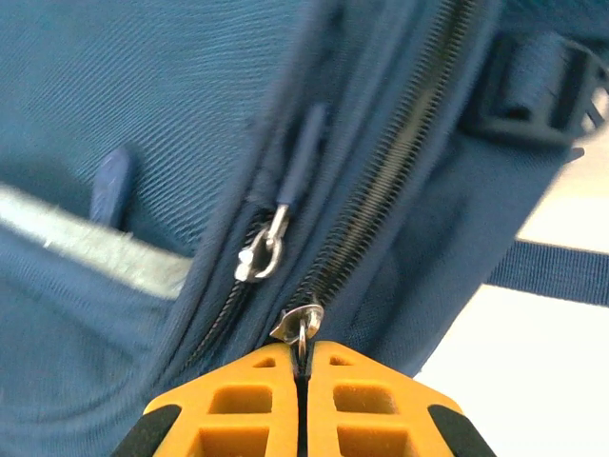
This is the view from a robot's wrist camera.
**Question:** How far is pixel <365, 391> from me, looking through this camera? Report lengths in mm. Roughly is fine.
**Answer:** 72 mm.

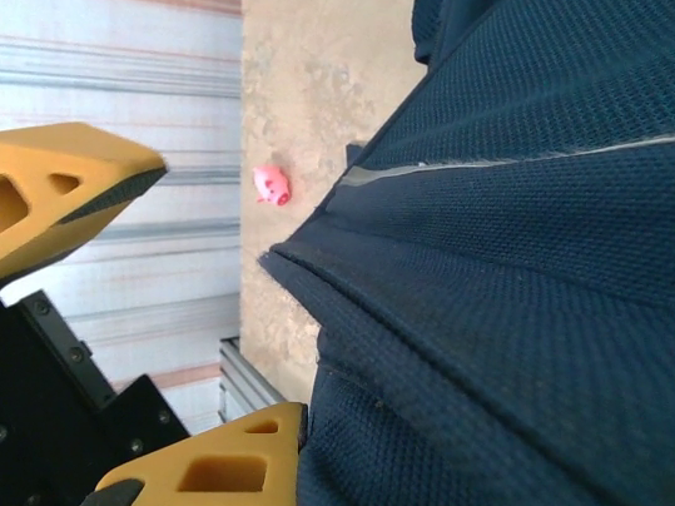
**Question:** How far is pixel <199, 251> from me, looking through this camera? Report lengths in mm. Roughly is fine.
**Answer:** 694 mm.

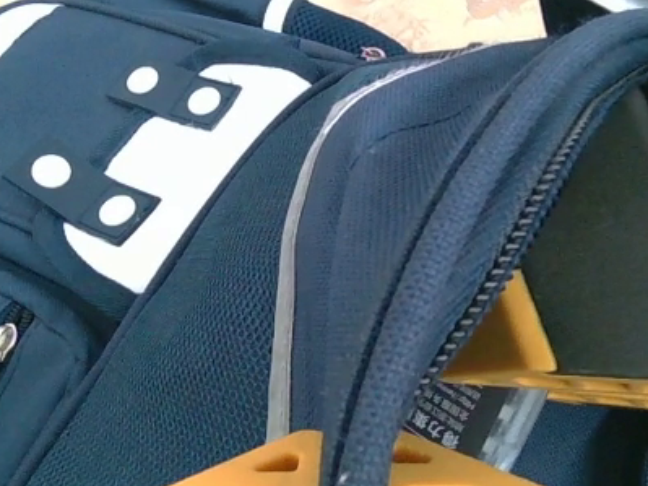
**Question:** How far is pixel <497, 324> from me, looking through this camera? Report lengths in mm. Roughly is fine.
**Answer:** 109 mm.

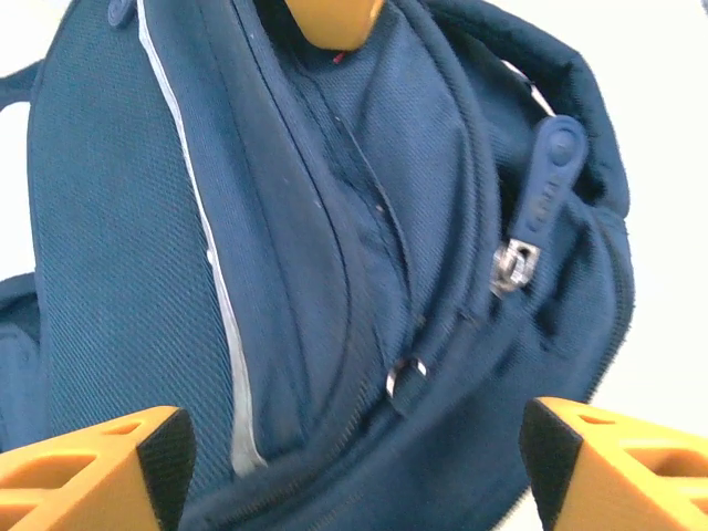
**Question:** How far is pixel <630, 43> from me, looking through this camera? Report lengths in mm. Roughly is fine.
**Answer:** 261 mm.

